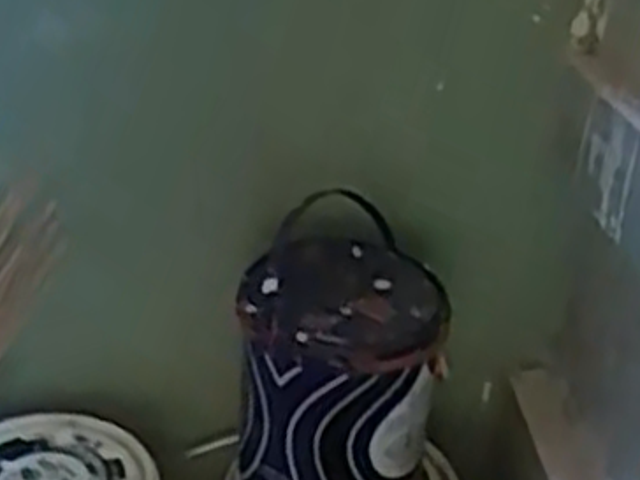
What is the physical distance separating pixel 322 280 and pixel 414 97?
0.246 metres

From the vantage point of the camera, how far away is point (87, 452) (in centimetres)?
97.6

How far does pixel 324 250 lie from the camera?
0.933 metres

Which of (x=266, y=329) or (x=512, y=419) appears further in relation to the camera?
(x=512, y=419)

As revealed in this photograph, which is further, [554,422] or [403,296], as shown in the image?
[554,422]

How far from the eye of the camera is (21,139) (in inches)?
36.99

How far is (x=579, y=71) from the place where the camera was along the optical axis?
2.918ft

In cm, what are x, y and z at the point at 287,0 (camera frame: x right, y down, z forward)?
(-3.0, -22.3, 117.7)

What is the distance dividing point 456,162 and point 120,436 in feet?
1.212

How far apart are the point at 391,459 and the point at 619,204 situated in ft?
0.878

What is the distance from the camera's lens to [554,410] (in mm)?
1020

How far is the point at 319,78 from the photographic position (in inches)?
46.77

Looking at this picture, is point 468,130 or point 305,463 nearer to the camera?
point 305,463

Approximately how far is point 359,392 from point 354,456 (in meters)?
0.063

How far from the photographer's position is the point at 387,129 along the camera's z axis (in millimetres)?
1143

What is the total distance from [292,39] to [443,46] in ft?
0.676

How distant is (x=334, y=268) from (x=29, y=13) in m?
0.302

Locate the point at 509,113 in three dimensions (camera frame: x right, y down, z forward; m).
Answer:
(0.150, -0.100, 0.993)

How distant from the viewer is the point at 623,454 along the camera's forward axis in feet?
2.926

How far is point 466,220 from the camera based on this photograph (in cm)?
109.3

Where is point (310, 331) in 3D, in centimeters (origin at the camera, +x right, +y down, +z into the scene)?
(-0.7, 6.2, 84.0)
